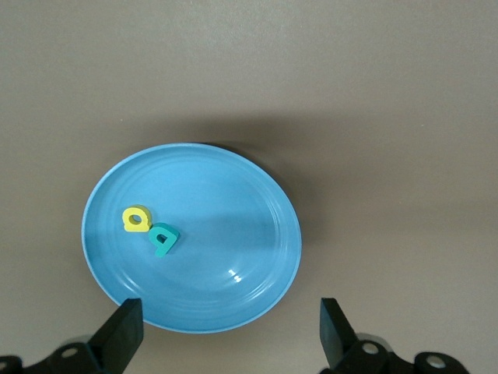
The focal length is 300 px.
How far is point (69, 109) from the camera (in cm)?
25.2
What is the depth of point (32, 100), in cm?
24.9
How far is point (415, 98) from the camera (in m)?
0.254
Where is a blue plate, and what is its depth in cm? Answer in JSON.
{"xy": [230, 265], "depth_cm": 30.2}
